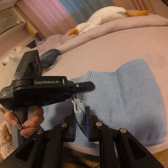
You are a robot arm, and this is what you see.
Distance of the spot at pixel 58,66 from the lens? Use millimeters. 559 mm.
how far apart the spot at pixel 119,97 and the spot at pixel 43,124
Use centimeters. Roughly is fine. 20 cm.
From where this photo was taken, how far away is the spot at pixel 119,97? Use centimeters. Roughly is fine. 13 cm.
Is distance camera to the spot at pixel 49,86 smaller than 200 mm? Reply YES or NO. YES.
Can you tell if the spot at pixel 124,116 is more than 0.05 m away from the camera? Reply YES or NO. YES.
